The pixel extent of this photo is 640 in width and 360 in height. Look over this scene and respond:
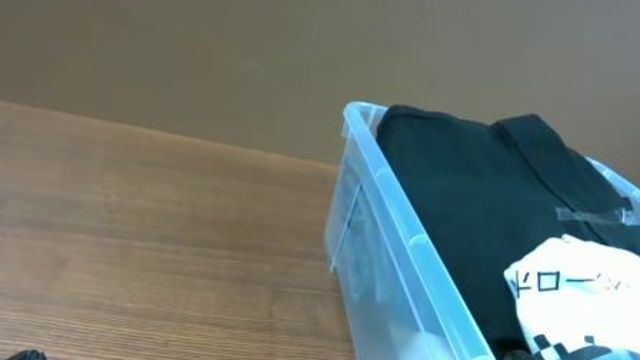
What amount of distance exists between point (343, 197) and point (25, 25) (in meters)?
0.418

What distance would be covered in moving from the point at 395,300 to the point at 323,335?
0.090m

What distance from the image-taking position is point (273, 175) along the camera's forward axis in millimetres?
573

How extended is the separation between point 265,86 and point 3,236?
0.344 meters

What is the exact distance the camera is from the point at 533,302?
24.7cm

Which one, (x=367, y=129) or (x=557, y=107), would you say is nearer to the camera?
(x=367, y=129)

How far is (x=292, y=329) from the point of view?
0.347m

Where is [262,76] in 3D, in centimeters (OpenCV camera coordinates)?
(-7.3, -12.8, 58.0)

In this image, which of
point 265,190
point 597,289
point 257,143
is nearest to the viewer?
point 597,289

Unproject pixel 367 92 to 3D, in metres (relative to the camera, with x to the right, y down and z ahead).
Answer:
(0.059, -0.111, 0.608)

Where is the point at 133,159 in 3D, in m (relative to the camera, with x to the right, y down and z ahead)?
(-0.210, -0.023, 0.506)

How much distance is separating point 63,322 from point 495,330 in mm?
264

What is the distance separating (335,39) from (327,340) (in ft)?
1.200

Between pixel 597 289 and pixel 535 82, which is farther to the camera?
pixel 535 82

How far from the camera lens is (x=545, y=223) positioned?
0.320 metres

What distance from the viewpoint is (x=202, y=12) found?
53.6 centimetres

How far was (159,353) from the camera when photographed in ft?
0.952

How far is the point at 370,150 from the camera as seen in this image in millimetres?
345

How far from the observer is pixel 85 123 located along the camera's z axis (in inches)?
21.73

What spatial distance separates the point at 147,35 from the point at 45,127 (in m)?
0.161

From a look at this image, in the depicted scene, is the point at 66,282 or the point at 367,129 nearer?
the point at 66,282

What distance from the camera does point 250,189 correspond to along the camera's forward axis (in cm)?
52.2

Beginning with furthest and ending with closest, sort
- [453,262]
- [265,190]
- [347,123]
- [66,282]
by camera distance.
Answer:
[265,190], [347,123], [66,282], [453,262]
